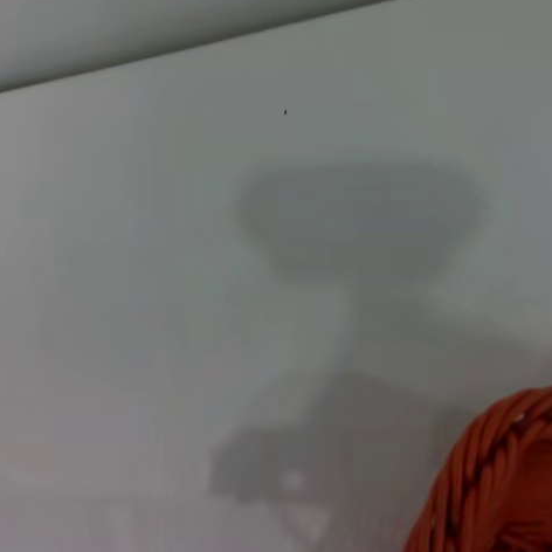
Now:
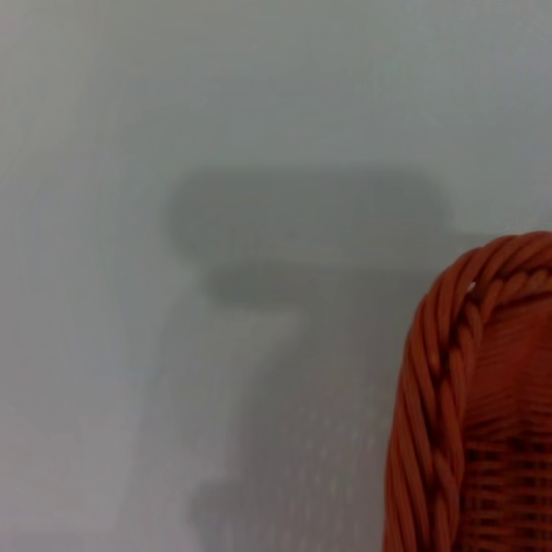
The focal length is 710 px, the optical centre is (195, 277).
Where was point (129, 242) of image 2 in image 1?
[215, 376]
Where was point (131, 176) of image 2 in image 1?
[214, 315]
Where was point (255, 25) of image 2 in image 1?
[316, 171]
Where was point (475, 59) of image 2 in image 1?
[520, 195]
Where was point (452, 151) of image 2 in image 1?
[503, 284]
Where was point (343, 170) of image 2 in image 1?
[403, 304]
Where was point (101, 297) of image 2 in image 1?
[194, 427]
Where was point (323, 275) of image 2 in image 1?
[390, 404]
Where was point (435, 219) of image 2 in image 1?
[491, 349]
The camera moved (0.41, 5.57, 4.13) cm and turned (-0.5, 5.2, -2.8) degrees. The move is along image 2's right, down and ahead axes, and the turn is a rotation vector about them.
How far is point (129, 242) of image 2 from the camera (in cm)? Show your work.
Match in image 1: (215, 376)
Lens distortion: small
With the camera's turn undone = (215, 376) rotated by (0.5, -5.2, 2.8) degrees = (146, 369)
Shift in y = 369 - 242 = 127 px
Pixels from centre = 369 - 277 = 92 px
Depth = (focal length * move down - pixels from centre * move ahead) / shift = (710 * 5.57 - 92 * 4.13) / 127 = (3954.7 - 379.96) / 127 = 3574.74 / 127 = 28.1 cm
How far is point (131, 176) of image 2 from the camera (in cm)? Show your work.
Match in image 1: (214, 315)
Lens distortion: small
With the camera's turn undone = (214, 315) rotated by (0.5, -5.2, 2.8) degrees = (148, 308)
Shift in y = 308 - 176 = 132 px
Pixels from centre = 308 - 277 = 31 px
Depth = (focal length * move down - pixels from centre * move ahead) / shift = (710 * 5.57 - 31 * 4.13) / 132 = (3954.7 - 128.03) / 132 = 3826.67 / 132 = 29.0 cm
